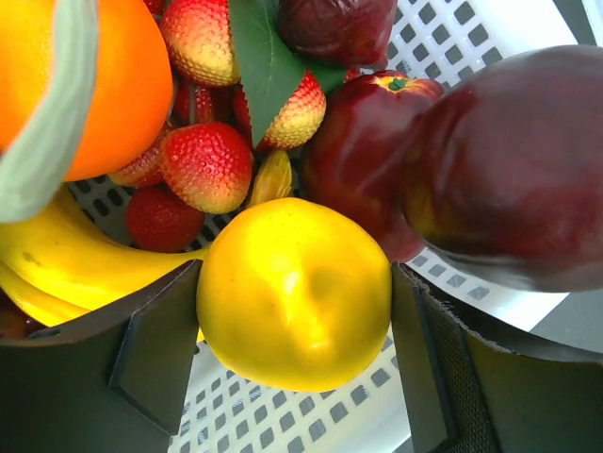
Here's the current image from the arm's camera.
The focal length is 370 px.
In reality, the glossy yellow toy lemon at (294, 290) is 2.6 inches wide.
Looking at the white perforated basket and the glossy yellow toy lemon at (294, 290), what sits nearer the lens is the glossy yellow toy lemon.
Seen from the camera, the banana at (57, 250) lies at a depth of 5.2 inches.
